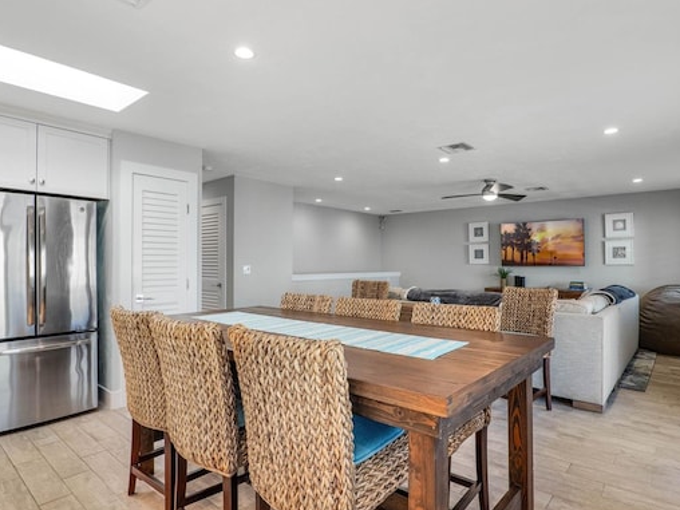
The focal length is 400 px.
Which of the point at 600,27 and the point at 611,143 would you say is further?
the point at 611,143

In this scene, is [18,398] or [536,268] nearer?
[18,398]

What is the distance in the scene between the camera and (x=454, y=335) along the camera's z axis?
202cm

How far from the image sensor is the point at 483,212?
26.4ft

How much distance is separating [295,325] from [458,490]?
132 cm

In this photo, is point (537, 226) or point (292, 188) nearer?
point (292, 188)

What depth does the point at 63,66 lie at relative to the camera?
2657 mm

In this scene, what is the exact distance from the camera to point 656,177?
17.1ft

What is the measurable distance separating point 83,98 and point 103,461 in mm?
2527

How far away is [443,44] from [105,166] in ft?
9.83

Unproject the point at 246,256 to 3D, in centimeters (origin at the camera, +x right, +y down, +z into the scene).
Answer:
(-122, 2, 536)

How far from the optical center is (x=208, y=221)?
5.68m

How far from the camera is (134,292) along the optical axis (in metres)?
3.68

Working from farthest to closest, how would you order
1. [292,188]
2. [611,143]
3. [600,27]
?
1. [292,188]
2. [611,143]
3. [600,27]

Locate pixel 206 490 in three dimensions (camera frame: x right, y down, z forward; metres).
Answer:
(-0.64, 1.15, 1.96)

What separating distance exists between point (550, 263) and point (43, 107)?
7.38 m

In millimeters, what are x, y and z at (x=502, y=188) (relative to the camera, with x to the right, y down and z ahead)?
(2358, -965, 5719)

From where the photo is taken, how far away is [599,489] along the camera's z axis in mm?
2180

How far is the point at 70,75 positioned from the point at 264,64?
1627mm

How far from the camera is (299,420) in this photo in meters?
1.23

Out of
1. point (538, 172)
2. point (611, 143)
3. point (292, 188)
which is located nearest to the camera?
point (611, 143)

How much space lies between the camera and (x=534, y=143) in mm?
3801

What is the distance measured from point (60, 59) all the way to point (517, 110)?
2982 mm
